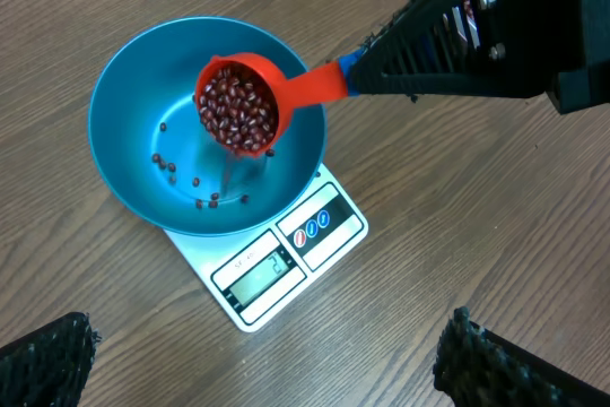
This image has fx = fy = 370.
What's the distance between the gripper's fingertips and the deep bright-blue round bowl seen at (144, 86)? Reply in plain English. Distance from the fingertips to the deep bright-blue round bowl: 257 millimeters.
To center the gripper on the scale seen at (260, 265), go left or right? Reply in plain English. The side of the gripper that the scale is on is the left.
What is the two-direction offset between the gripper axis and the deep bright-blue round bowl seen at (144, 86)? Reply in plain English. Aligning the claw with the deep bright-blue round bowl seen at (144, 86) in gripper coordinates takes 103 millimeters to the left and 28 millimeters up.
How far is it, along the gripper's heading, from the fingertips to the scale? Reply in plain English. The forward offset of the scale from the gripper's fingertips along the gripper's axis is 194 millimeters.
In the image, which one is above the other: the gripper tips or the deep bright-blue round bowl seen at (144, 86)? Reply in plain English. In the image, the deep bright-blue round bowl seen at (144, 86) is above the gripper tips.
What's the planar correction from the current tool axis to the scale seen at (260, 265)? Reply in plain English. The sideways and vertical offset from the gripper's axis to the scale seen at (260, 265) is 11 millimeters to the left and 117 millimeters down.
